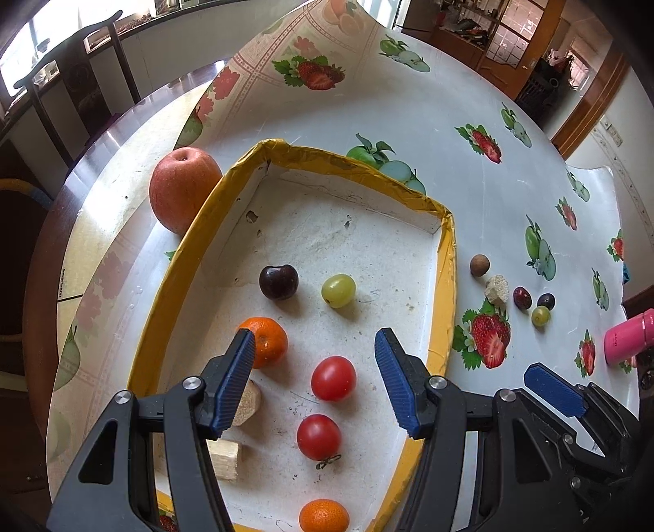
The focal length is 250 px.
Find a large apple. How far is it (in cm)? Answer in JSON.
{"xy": [184, 188], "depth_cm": 16.2}
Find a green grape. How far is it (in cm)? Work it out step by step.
Position in the image: (338, 290)
Edge pixels: (323, 299), (355, 283)
Span in pixels = √((355 - 323)² + (299 - 283)²) = 36 px
Real span ≈ 2.6 cm
Depth = focal length · real span / span in pixels = 250 · 2.6 / 36 = 18.1 cm
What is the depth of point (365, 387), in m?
0.172
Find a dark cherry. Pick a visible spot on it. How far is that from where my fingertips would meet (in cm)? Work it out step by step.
Where the fingertips would meet: at (314, 334), depth ≈ 13.1 cm
Dark cherry: at (278, 281), depth ≈ 17.7 cm
Ahead = object depth - fingertip depth = 17.7 - 13.1 = 4.6 cm
Right of the fingertips ≈ -2.5 cm
Down from the fingertips ≈ -2.6 cm
Straight-line distance = √(ahead² + right² + down²) = √(4.6² + (-2.5)² + (-2.6)²) = 5.8 cm
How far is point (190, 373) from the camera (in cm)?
16.0
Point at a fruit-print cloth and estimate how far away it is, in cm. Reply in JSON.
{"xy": [310, 61], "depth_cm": 25.4}
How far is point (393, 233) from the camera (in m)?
0.227
